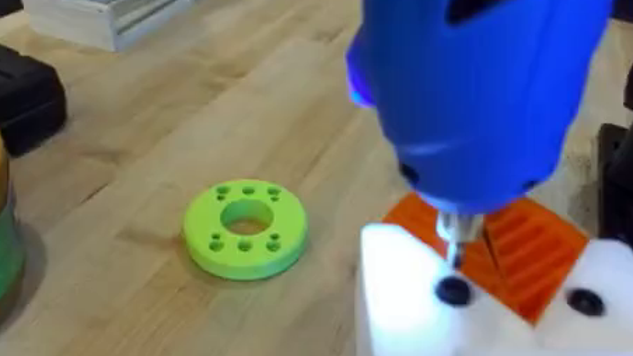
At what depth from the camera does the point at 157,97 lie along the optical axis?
0.523 meters

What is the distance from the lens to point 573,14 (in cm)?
7.7

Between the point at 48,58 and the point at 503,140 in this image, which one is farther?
the point at 48,58

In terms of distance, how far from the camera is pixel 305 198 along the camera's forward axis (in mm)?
422

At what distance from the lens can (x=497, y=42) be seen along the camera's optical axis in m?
0.077

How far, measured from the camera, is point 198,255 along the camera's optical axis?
0.349 metres

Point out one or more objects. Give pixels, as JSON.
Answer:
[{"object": "dark screw", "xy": [451, 290]}]

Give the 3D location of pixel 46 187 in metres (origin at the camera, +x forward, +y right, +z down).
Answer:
(0.408, -0.210, 0.007)

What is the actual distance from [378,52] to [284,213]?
0.297 metres

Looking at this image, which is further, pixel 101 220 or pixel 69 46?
pixel 69 46

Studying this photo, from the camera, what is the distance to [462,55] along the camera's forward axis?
0.260 ft

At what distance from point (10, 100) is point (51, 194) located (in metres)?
0.081

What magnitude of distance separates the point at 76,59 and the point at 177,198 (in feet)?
0.859

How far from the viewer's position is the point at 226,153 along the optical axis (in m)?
0.460

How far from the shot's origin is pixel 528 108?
84mm

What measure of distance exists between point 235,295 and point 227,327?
2.5cm

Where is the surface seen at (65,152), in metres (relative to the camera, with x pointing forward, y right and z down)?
(0.444, -0.213, -0.022)

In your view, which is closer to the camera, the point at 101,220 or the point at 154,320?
the point at 154,320
